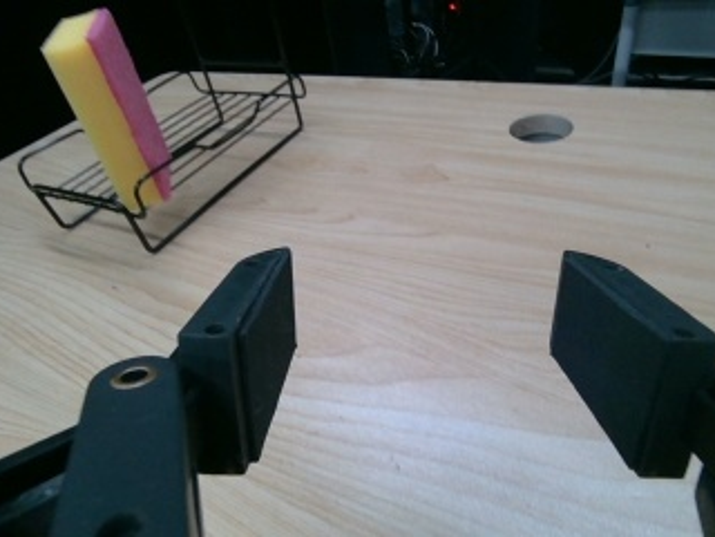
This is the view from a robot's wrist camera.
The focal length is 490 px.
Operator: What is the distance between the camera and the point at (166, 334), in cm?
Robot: 29.1
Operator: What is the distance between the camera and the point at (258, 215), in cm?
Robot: 36.9
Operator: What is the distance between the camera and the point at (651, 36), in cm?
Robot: 135.8
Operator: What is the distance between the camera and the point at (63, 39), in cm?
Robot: 27.5
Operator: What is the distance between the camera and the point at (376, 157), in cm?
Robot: 40.0
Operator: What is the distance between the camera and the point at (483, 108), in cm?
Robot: 43.0
